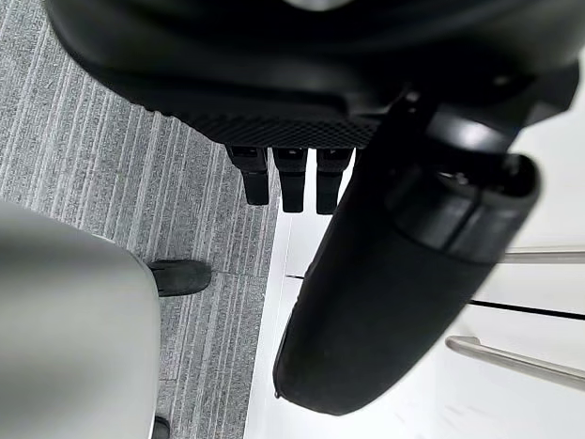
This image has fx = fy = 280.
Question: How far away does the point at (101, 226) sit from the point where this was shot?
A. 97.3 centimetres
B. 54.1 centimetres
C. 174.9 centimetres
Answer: B. 54.1 centimetres

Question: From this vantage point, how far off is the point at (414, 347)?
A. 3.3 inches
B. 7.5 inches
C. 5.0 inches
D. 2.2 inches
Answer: D. 2.2 inches

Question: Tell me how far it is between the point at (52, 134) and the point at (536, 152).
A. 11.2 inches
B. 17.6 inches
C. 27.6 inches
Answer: C. 27.6 inches

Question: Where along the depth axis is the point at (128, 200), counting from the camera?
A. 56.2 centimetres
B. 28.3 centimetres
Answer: A. 56.2 centimetres

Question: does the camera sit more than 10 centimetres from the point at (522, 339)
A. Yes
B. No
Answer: A. Yes

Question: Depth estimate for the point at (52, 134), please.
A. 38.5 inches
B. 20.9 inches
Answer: B. 20.9 inches

